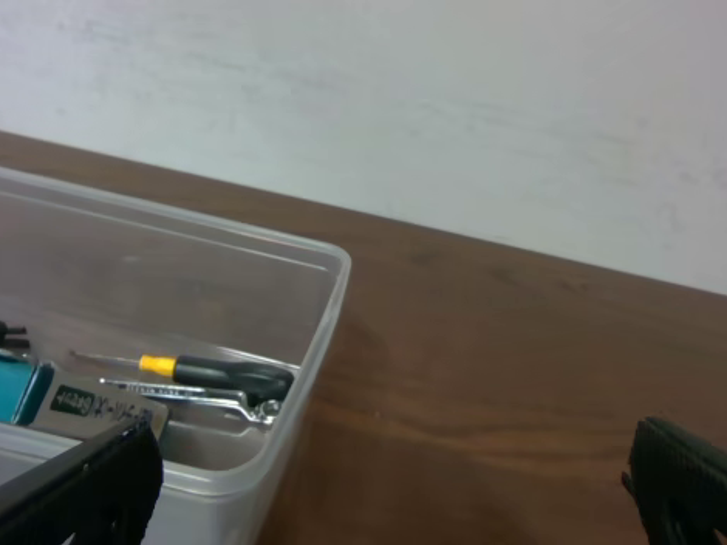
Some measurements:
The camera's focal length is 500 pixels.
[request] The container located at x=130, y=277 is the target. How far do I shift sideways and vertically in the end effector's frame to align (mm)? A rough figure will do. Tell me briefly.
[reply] You'd move 178 mm left and 74 mm down.
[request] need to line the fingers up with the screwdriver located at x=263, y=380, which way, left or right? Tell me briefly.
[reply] Confirmed: left.
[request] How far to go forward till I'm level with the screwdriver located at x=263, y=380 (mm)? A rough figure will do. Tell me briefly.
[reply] 194 mm along the approach axis.
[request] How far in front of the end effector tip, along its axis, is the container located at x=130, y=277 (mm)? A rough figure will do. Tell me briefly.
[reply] Still 242 mm.
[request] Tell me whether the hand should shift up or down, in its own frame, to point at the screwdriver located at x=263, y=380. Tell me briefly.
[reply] Move the gripper down.
